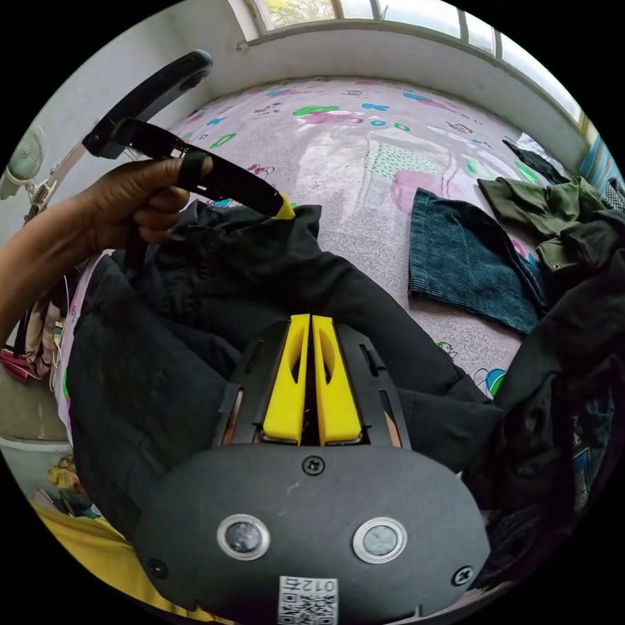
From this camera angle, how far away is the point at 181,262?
226 millimetres

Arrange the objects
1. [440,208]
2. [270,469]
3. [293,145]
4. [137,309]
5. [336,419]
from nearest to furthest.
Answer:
[270,469] < [336,419] < [137,309] < [440,208] < [293,145]

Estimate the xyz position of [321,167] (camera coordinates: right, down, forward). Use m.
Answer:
(0.020, -0.269, 0.300)

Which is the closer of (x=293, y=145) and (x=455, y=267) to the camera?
(x=455, y=267)

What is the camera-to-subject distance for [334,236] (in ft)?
0.801

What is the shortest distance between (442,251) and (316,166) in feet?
0.887

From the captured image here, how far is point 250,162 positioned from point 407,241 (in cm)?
37.9

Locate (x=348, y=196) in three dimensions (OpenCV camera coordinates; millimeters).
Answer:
(57, -180, 265)

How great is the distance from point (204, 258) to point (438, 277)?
0.283m

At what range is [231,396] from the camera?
6.6cm

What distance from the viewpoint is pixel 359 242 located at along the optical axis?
0.236 metres

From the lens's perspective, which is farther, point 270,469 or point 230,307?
point 230,307

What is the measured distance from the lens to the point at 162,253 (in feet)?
0.745

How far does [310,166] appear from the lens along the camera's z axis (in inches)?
12.01

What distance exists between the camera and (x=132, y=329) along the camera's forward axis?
0.141 meters

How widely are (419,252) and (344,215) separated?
117 mm

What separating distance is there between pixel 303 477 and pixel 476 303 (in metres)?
0.239

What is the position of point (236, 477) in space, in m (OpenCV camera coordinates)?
(-0.020, 0.044, 0.037)

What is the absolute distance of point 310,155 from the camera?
1.048 ft

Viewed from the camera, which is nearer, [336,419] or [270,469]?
[270,469]

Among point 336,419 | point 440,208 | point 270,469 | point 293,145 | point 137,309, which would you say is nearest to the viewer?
point 270,469

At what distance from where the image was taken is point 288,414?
61mm

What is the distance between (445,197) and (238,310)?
36.0cm
